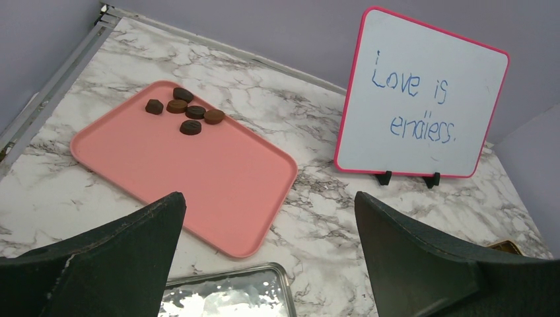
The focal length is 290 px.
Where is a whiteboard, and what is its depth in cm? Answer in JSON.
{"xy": [426, 77], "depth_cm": 57.3}
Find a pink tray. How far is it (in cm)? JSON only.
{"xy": [232, 173], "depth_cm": 47.7}
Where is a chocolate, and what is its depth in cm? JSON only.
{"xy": [191, 127], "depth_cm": 48.3}
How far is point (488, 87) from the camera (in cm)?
64.5
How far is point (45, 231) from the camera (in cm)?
33.4
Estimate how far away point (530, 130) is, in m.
0.860
